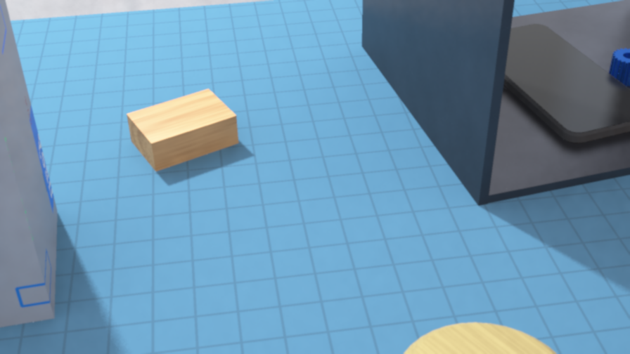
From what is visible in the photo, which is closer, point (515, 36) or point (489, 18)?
point (489, 18)

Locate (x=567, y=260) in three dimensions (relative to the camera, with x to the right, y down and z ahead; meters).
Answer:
(0.141, 0.047, 0.477)

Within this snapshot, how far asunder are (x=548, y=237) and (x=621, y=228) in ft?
0.15

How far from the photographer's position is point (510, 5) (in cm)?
44.2

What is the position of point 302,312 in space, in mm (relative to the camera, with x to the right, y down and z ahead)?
(-6, 71, 447)

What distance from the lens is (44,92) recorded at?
0.64m

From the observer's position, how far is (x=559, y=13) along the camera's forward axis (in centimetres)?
71.7

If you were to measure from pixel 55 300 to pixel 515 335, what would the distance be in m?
0.29

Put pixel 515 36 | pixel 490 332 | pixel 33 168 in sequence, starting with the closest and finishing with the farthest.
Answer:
pixel 490 332 < pixel 33 168 < pixel 515 36

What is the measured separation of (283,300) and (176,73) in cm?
26.4

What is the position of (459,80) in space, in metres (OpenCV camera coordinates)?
(0.087, -0.058, 0.512)

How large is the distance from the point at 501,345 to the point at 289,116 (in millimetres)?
373

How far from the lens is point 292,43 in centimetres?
69.4

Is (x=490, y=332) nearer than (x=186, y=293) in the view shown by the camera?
Yes

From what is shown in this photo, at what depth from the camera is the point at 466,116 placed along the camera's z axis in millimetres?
511

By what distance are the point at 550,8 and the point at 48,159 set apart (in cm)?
43.9

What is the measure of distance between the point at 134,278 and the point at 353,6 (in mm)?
370

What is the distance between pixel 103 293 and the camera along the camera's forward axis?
0.46 m

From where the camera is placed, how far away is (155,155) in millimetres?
545

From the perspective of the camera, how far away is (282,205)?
52.1 cm

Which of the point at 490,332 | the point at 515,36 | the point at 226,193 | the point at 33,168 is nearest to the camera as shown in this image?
the point at 490,332

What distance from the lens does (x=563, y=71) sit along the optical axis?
0.62 metres
